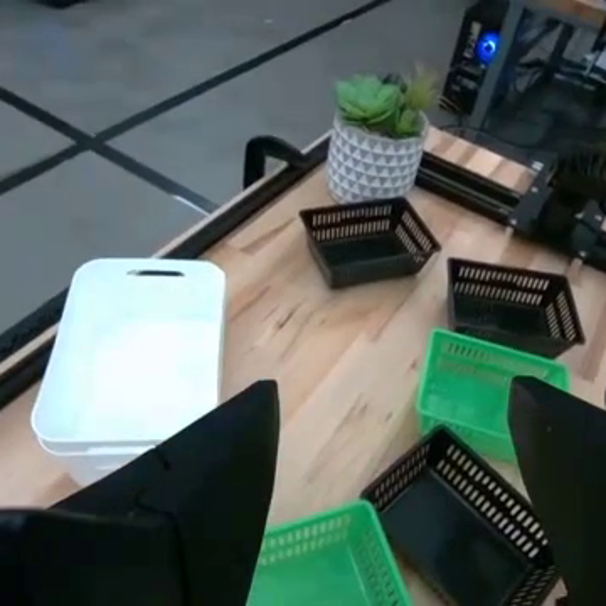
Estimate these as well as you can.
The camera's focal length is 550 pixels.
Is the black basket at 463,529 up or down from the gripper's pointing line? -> down
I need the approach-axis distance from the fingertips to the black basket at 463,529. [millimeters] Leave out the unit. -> 309
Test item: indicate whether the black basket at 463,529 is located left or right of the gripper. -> right
